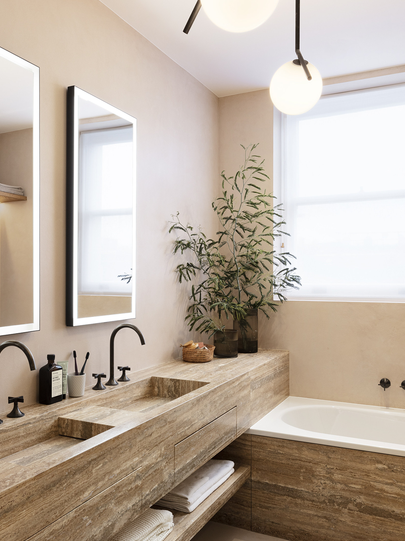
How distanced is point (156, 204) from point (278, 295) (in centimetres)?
117

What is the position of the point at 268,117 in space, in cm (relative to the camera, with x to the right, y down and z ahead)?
(48, -112, 373)

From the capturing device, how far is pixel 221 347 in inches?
130

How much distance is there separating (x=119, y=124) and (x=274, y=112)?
1.58 m

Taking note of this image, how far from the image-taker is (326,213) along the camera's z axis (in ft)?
12.3

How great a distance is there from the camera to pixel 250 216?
12.0ft

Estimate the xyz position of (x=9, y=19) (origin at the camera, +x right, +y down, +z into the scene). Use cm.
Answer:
(-74, -96, 189)

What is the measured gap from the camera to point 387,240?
3.58m

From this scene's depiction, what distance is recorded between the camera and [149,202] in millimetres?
2893

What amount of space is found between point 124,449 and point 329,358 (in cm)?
223

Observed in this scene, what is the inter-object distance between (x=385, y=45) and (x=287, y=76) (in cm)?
147

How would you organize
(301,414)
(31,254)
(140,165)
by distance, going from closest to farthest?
1. (31,254)
2. (140,165)
3. (301,414)

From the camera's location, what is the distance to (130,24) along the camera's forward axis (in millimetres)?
2681

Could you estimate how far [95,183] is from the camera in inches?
93.5

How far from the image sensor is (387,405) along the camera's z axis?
342 cm

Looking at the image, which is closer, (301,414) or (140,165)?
(140,165)

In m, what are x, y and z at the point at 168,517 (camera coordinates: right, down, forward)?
(-0.14, 0.99, 2.05)

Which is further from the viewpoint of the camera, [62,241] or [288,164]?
[288,164]

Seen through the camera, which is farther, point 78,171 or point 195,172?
point 195,172

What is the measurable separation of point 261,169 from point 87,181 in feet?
5.51

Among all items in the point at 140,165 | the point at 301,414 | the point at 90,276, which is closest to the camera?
the point at 90,276

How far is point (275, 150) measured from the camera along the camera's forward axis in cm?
379

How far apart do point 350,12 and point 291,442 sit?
7.46ft
